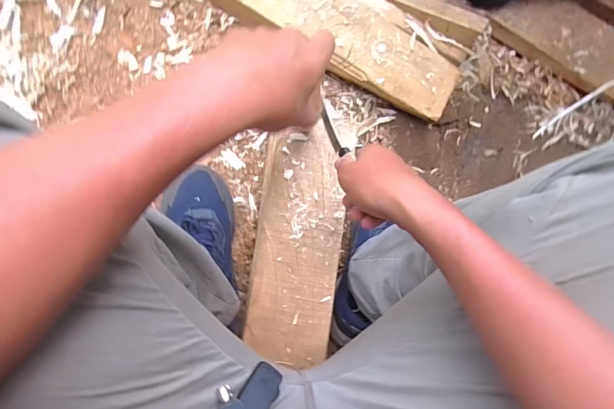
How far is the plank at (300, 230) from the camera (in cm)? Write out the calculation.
Opposite edges: (318, 122), (285, 365)
Physical size ≈ 35.0 cm
Size in the image = sqrt((318 - 285)^2 + (365 - 122)^2) = 245 px
Focal length ≈ 410 px
Depth = focal length * physical size / size in the image = 410 * 35.0 / 245 = 58.6 cm
